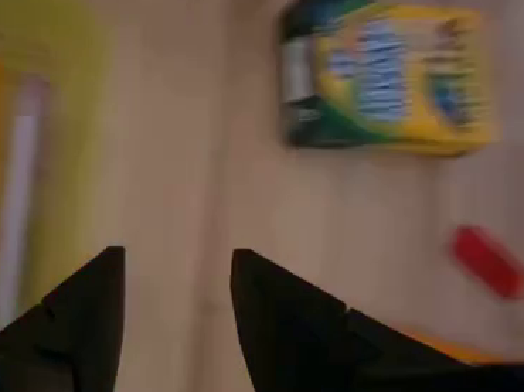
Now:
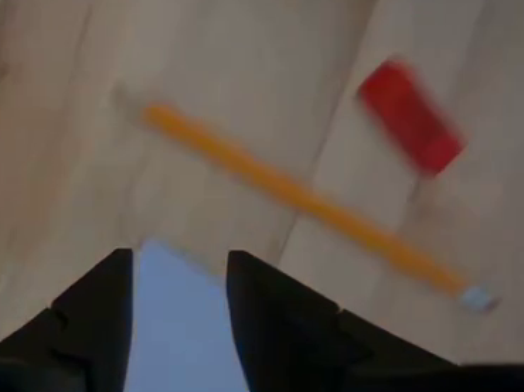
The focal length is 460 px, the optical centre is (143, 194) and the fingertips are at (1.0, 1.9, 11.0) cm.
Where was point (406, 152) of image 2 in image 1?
[489, 287]
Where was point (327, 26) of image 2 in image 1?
[418, 212]
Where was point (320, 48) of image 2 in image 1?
[417, 228]
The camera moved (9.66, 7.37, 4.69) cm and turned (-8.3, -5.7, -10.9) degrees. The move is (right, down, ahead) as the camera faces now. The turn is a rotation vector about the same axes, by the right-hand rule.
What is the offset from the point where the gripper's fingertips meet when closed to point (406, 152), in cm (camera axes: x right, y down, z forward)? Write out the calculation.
Same point in image 1: (489, 287)
Lens distortion: small
Without the rotation = (489, 287) rotated by (8.3, 5.7, 10.9) degrees = (535, 295)
Shift in y = 295 - 152 = 143 px
Pixels from centre = 295 - 194 = 101 px
Depth = (focal length * move down - pixels from centre * move ahead) / shift = (460 * 7.37 - 101 * 4.69) / 143 = (3390.2 - 473.69) / 143 = 2916.51 / 143 = 20.4 cm
Right of the camera = (x - centre x) * depth / focal length = (406 - 143) * 20.4 / 460 = 11.7 cm
Down from the camera = (y - centre y) * depth / focal length = (152 - 194) * 20.4 / 460 = -1.9 cm
From the fingertips = (right, down, depth) - fingertips = (11.7, -1.9, 20.4) - (1.0, 1.9, 11.0) = (10.7, -3.8, 9.4) cm
Between the fingers? no
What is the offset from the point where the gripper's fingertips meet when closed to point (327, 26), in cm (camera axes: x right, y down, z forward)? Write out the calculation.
Same point in image 1: (418, 212)
Lens distortion: small
Without the rotation = (418, 212) rotated by (8.3, 5.7, 10.9) degrees = (480, 204)
Shift in y = 204 - 26 = 178 px
Pixels from centre = 204 - 194 = 10 px
Depth = (focal length * move down - pixels from centre * move ahead) / shift = (460 * 7.37 - 10 * 4.69) / 178 = (3390.2 - 46.9) / 178 = 3343.3 / 178 = 18.8 cm
Right of the camera = (x - centre x) * depth / focal length = (327 - 143) * 18.8 / 460 = 7.5 cm
Down from the camera = (y - centre y) * depth / focal length = (26 - 194) * 18.8 / 460 = -6.9 cm
From the fingertips = (right, down, depth) - fingertips = (7.5, -6.9, 18.8) - (1.0, 1.9, 11.0) = (6.5, -8.8, 7.8) cm
Between the fingers? no
